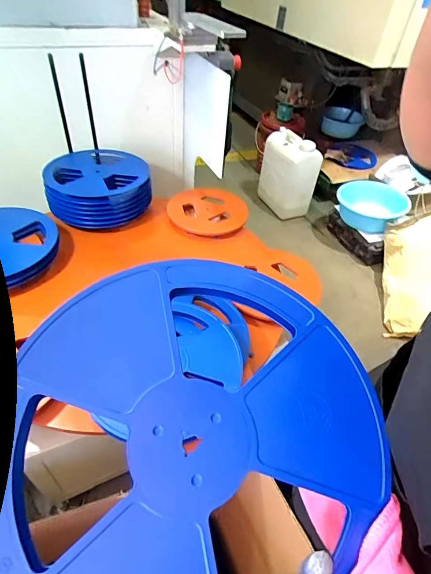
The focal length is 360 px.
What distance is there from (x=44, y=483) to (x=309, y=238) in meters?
1.57

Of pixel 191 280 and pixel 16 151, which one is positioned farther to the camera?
pixel 16 151

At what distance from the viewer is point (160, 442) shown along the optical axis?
11.32 inches

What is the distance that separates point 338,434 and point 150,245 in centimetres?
87.7

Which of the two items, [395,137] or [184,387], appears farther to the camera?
[395,137]

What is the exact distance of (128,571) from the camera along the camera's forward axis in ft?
0.84

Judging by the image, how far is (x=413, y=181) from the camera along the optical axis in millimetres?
1863

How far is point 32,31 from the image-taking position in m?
0.97

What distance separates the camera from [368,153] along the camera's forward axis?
87.30 inches

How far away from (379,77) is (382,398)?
2.28 m

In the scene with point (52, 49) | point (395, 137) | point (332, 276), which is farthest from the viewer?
point (395, 137)

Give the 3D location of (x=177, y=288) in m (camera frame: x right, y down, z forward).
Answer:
(-0.037, 0.002, 0.344)

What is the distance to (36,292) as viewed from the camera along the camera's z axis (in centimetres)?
87.1

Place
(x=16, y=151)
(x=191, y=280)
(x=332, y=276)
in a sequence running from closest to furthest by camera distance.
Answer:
(x=191, y=280)
(x=16, y=151)
(x=332, y=276)

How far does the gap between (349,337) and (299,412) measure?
1.35m

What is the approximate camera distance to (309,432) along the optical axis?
297mm

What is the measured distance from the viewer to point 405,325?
4.888 feet

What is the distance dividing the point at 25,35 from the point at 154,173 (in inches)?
24.19

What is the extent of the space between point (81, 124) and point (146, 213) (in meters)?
0.38

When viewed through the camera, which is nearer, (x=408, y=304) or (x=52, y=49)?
(x=52, y=49)

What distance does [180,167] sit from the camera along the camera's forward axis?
1.52m

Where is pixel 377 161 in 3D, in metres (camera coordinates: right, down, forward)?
(0.996, -0.771, 2.186)

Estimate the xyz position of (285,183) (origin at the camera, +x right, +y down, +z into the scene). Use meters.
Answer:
(0.365, -0.539, 1.850)
